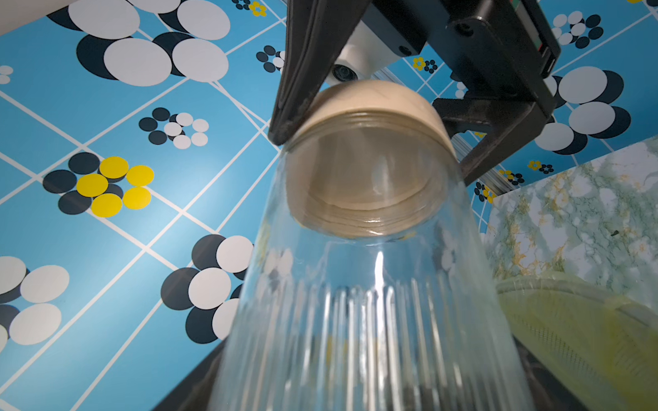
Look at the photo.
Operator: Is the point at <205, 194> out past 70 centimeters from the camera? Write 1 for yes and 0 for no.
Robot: 0
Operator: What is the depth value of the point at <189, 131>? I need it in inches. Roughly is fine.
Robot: Around 20 inches
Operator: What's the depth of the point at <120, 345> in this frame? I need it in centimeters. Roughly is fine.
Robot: Around 40 centimeters
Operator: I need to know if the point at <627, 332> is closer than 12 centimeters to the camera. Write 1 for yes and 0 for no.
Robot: 0
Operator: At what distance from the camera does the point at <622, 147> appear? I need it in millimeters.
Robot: Around 481 millimeters
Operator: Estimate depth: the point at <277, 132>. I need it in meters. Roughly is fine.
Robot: Around 0.11 meters
